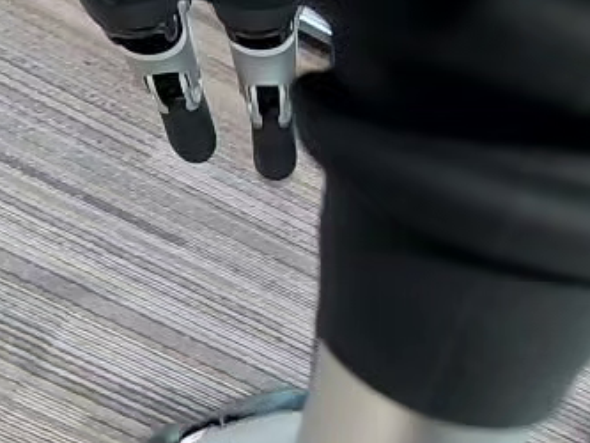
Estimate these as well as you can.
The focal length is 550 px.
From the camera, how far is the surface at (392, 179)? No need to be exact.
~0.05 meters
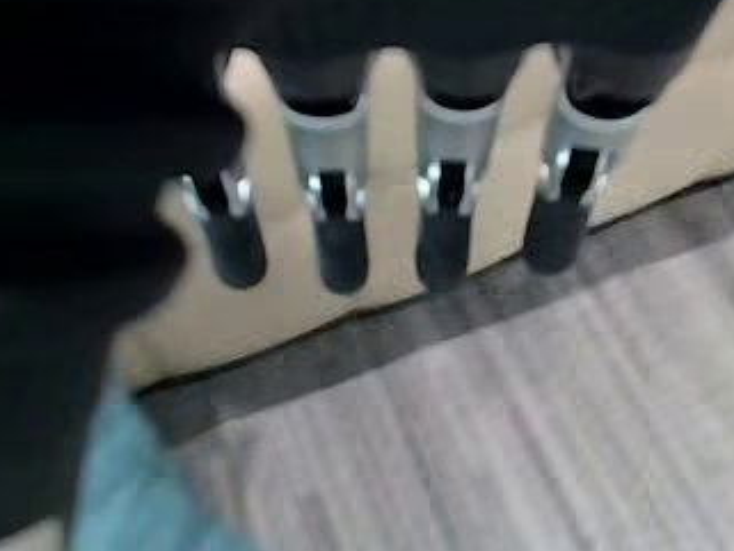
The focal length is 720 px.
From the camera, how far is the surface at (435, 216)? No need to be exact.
~0.17 meters
